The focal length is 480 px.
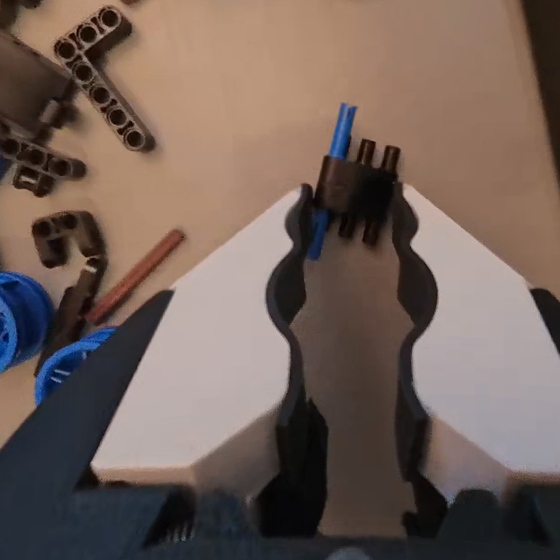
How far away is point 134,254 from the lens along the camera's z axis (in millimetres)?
166

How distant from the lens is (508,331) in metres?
0.080

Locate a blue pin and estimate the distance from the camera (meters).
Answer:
(342, 133), 0.140 meters

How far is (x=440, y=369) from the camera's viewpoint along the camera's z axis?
0.247ft

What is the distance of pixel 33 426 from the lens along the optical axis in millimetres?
77

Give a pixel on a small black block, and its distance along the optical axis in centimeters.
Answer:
(356, 187), 14.0 centimeters

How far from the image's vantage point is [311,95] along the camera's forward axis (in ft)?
0.498

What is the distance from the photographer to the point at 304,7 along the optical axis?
0.148 metres

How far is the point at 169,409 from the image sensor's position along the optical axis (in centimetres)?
7.6

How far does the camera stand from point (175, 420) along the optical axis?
74 mm

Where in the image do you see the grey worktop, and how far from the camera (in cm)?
[250, 65], 15.3 cm
